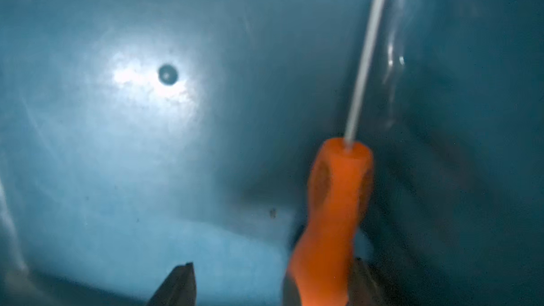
> If I'm the end effector, what's the offset to the screwdriver at <331, 218> from my fingertips? A rough figure will do.
19 mm to the right, 19 mm up and 6 mm forward.
